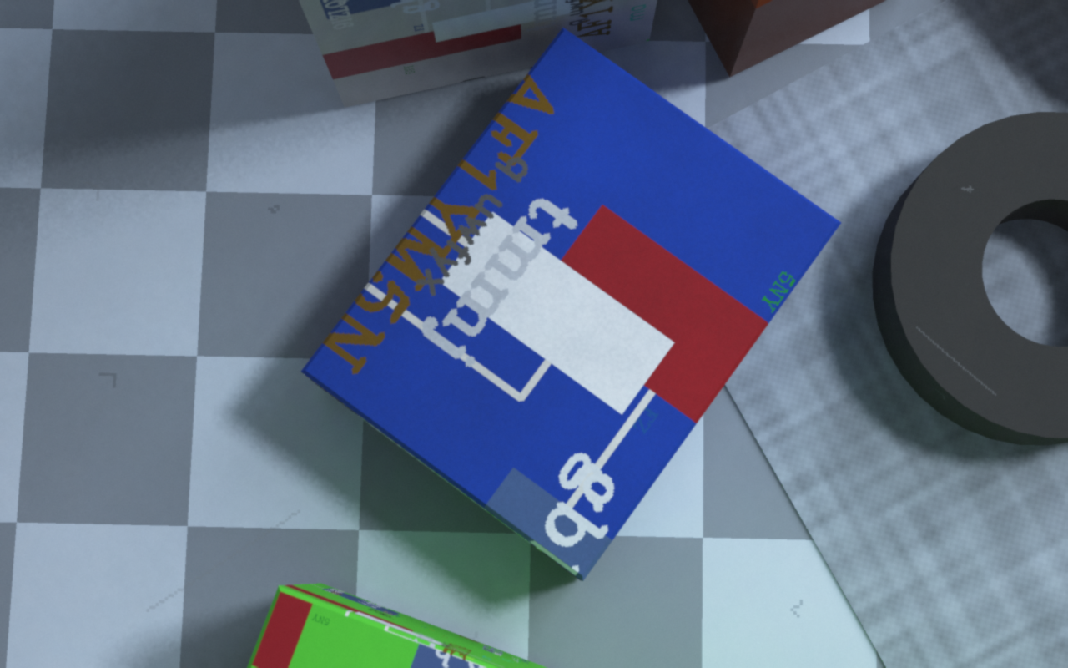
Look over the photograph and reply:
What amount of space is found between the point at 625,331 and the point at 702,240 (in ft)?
0.082

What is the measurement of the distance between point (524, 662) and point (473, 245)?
88 mm

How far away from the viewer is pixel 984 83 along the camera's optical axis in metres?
0.355

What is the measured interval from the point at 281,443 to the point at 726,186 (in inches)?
4.46

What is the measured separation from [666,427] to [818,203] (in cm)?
7.2

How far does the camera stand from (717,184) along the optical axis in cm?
32.2

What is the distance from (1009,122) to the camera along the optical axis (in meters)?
0.334

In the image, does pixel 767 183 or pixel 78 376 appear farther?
pixel 78 376

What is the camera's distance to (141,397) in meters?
0.346

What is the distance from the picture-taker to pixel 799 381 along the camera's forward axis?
0.345 m

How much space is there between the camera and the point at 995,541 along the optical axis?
0.339m

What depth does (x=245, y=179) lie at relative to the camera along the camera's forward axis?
35.3cm

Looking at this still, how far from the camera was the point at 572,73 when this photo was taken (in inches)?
12.82

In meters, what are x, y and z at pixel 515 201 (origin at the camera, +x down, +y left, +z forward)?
(-0.028, 0.004, 0.321)

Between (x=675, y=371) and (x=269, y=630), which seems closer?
(x=269, y=630)

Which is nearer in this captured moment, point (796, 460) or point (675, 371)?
point (675, 371)

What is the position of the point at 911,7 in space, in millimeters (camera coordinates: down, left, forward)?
(-76, -88, 359)
